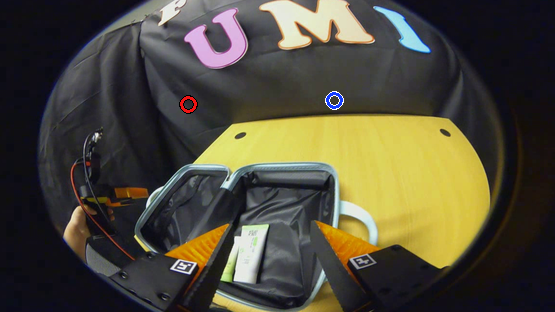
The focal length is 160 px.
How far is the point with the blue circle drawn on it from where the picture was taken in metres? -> Approx. 0.503m
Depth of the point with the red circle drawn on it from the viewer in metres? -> Approx. 0.626m
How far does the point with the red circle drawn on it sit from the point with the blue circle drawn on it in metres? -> Approx. 0.654m
